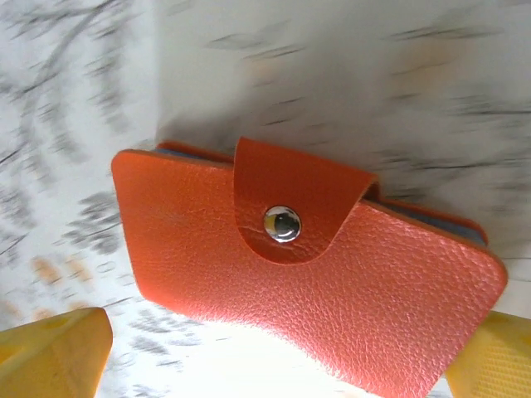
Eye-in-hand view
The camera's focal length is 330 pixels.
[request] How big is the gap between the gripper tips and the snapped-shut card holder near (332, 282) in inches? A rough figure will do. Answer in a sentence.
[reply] Right now, the snapped-shut card holder near (332, 282) is 1 inch from the gripper tips.
